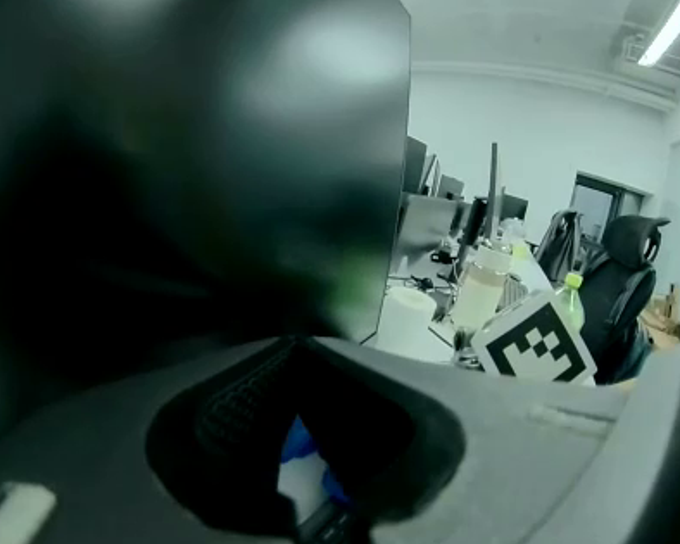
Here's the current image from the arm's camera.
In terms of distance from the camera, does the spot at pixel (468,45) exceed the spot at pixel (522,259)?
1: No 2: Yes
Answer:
2
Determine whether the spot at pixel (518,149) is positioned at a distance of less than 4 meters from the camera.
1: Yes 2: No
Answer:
1
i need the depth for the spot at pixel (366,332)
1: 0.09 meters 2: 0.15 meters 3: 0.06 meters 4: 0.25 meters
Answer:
4
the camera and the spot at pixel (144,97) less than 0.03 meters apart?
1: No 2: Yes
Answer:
1
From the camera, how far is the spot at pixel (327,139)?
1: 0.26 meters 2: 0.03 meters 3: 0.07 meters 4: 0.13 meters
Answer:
4
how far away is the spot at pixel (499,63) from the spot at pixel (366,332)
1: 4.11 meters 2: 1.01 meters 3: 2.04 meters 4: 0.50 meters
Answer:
1
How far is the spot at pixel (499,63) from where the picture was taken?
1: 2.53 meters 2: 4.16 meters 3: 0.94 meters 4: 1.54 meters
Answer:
1
